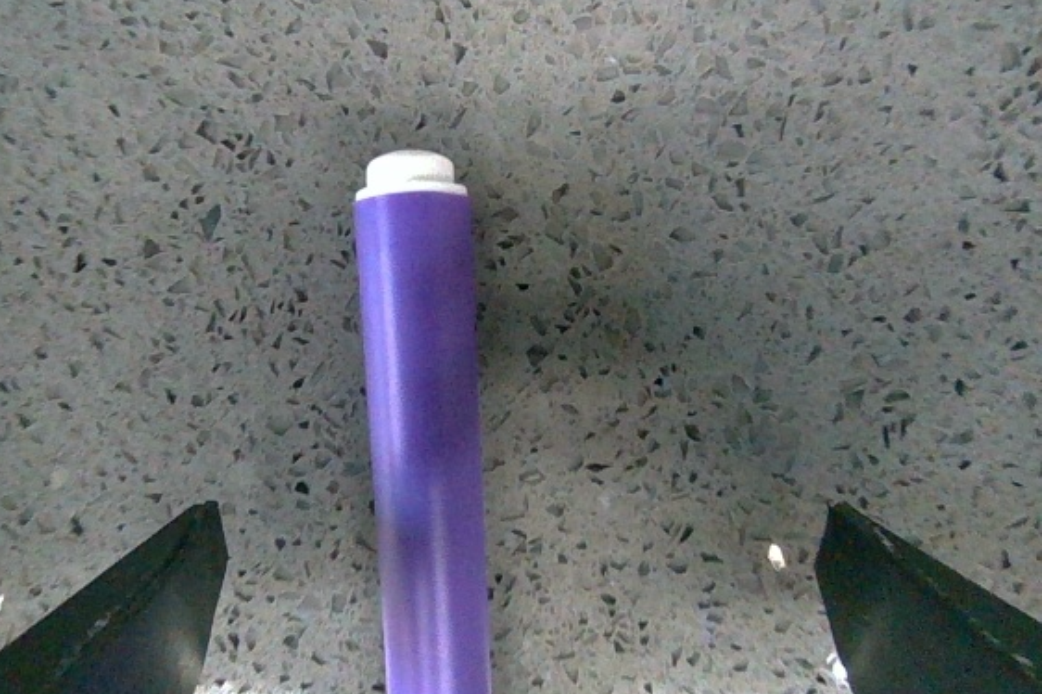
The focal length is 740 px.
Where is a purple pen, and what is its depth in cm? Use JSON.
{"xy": [414, 229], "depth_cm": 9.6}
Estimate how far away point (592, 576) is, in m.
0.113
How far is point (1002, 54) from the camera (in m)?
0.105
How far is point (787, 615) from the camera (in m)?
0.112
